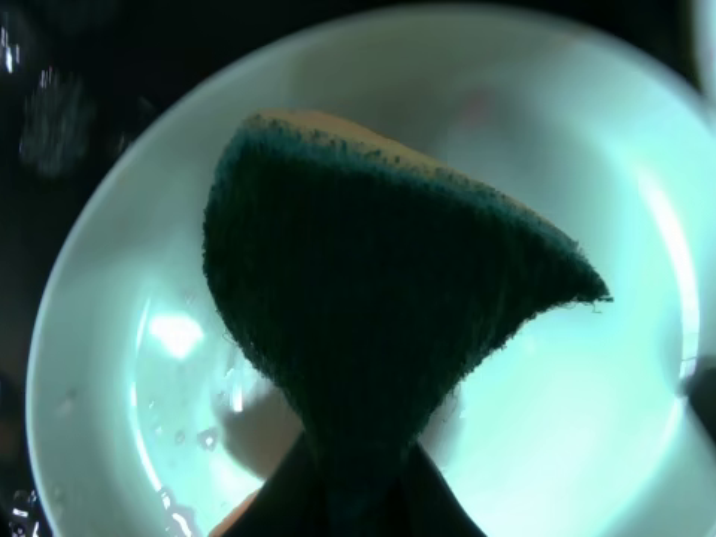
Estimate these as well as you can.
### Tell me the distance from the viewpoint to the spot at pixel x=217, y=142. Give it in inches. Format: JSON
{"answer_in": 4.4}

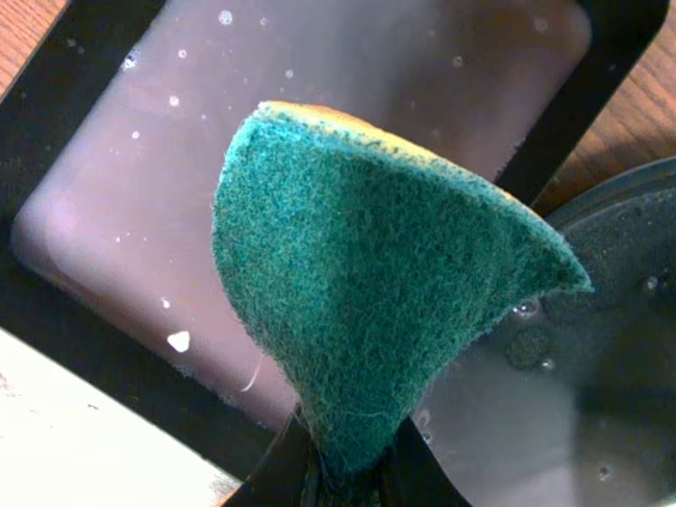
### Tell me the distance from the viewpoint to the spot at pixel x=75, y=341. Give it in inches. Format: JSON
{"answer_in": 7.6}

